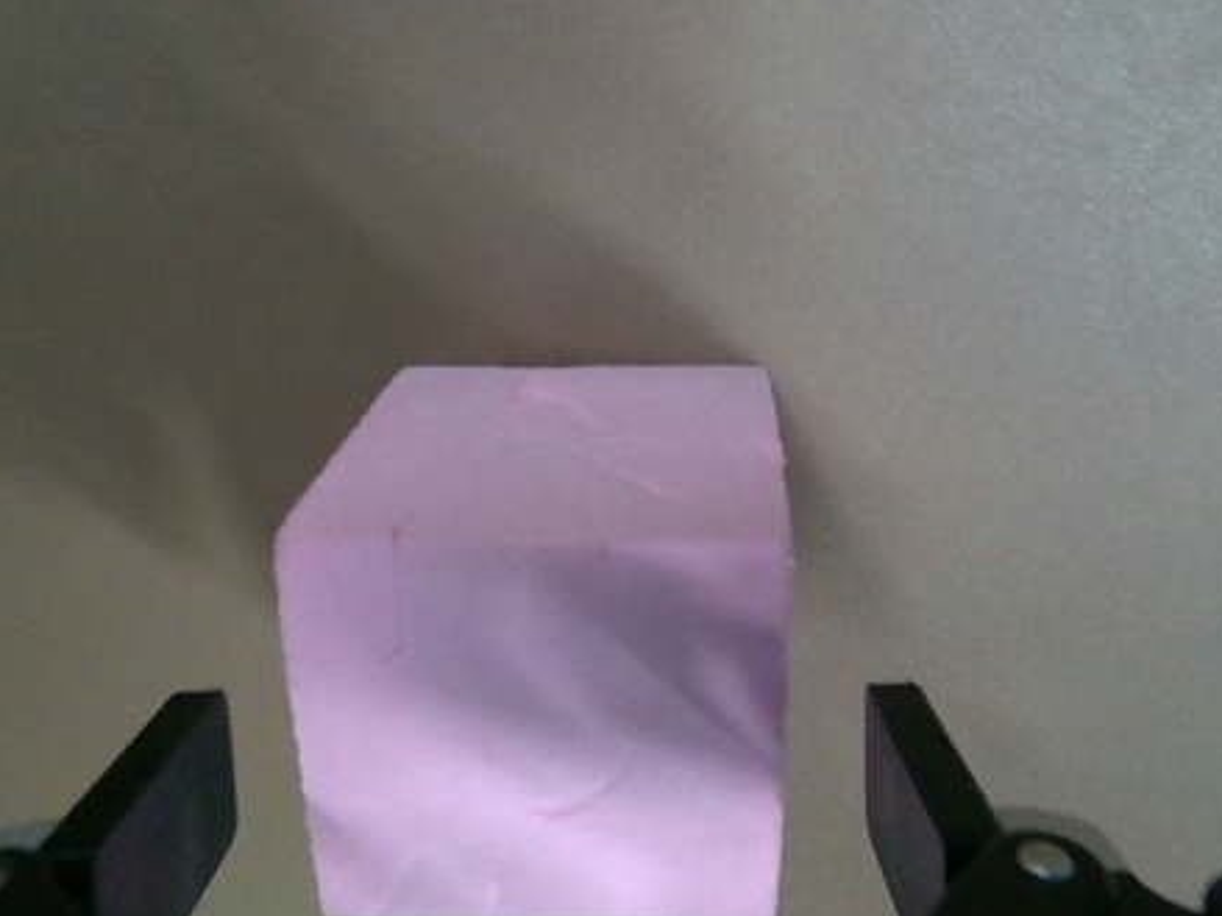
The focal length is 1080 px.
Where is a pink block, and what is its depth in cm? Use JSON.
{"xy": [533, 569], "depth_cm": 12.3}
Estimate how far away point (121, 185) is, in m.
0.176
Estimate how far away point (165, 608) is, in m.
0.199
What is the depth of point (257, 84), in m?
0.170
